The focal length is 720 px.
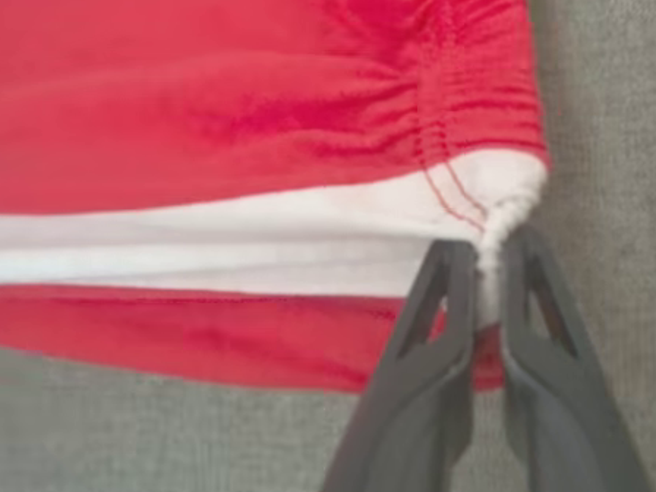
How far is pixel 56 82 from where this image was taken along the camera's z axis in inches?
7.92

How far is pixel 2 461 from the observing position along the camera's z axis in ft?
0.64

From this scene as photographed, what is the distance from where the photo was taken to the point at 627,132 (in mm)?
135

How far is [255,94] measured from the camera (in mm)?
167

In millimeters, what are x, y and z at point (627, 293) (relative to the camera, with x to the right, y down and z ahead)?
(57, 9, 130)

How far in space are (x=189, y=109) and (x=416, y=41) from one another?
5.4 cm

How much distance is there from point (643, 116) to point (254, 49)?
9.3 cm

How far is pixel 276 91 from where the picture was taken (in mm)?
165

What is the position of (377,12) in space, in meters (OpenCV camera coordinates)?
(0.011, -0.054, 0.167)

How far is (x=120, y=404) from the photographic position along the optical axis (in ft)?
0.59

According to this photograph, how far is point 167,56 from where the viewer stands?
0.627 feet

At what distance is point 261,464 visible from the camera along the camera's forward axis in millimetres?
161

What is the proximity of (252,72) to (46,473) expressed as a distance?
4.17 inches

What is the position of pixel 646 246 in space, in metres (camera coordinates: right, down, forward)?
(0.061, 0.000, 0.129)

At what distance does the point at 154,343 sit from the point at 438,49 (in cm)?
9.0

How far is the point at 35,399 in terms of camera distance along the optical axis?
19.4 cm

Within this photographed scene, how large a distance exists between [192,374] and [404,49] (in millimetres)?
87
